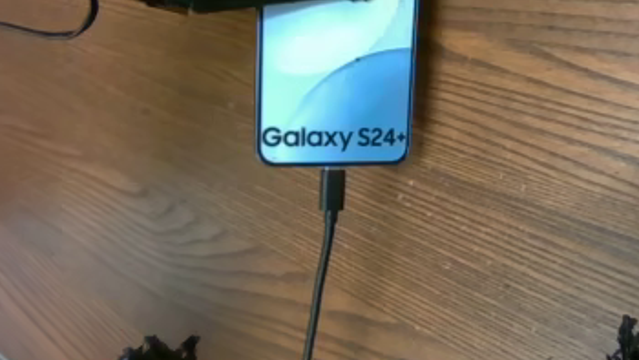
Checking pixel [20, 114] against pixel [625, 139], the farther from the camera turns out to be pixel [20, 114].
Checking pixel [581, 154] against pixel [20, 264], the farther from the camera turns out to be pixel [20, 264].
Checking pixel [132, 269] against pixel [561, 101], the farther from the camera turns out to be pixel [132, 269].
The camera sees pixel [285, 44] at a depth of 27.0 cm.
